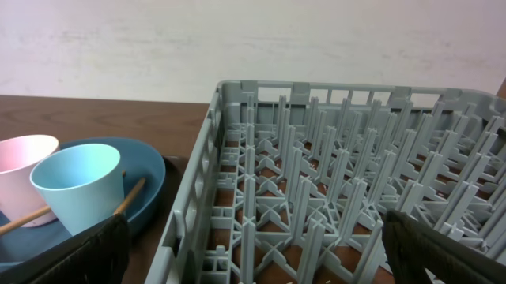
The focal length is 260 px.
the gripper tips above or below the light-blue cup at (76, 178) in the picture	Below
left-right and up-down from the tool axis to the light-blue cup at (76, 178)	19.4 centimeters to the left, 8.4 centimeters down
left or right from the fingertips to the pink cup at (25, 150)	Left
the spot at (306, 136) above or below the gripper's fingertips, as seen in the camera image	Above
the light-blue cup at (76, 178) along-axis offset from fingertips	16.6 centimeters
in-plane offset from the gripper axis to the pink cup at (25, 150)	26.1 centimeters to the left, 6.1 centimeters down
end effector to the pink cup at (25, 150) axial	18.9 centimeters
